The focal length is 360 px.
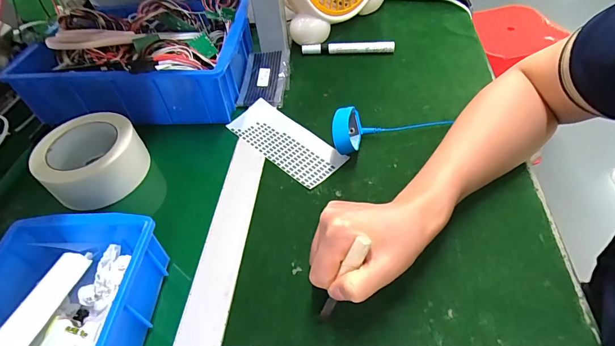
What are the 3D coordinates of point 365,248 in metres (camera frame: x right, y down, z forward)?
(0.043, 0.056, 0.269)

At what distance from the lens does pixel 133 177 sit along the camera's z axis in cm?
41.5

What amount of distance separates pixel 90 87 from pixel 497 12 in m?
1.183

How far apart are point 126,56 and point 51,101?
0.367 feet

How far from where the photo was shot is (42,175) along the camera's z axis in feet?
1.247

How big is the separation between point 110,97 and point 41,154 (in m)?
0.109

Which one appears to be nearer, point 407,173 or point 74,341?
point 74,341

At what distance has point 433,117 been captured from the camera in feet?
1.488

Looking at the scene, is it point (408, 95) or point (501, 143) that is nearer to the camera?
point (501, 143)

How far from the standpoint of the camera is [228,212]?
1.281 feet

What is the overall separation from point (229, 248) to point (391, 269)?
0.543ft

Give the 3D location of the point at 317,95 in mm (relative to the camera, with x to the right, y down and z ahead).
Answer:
(14, -109, 504)

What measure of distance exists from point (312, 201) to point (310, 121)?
0.412 feet

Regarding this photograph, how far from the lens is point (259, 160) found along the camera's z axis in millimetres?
433

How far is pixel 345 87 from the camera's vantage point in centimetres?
51.4

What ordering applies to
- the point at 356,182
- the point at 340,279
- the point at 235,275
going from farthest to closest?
the point at 356,182 > the point at 235,275 > the point at 340,279

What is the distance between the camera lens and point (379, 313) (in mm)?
305

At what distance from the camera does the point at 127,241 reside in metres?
0.338

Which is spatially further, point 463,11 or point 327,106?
point 463,11

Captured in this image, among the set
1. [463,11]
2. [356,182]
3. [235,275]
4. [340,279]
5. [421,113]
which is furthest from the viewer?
[463,11]

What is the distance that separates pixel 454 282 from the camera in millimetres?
318

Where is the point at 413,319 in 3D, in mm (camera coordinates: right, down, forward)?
(89, 122, 300)

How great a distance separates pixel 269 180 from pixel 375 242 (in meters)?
0.172
